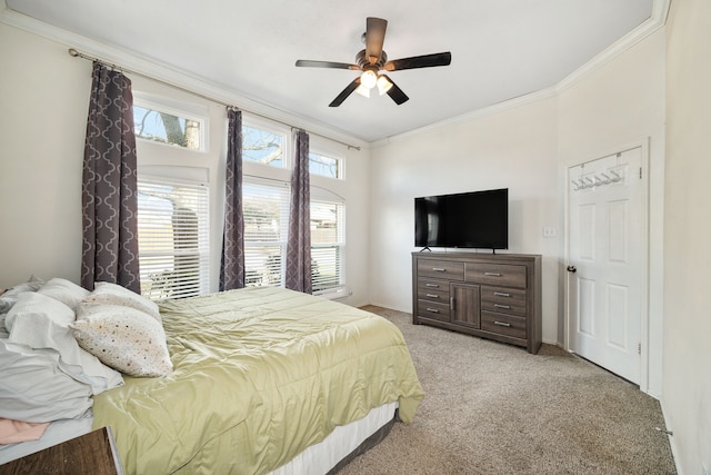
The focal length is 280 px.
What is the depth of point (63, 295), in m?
1.60
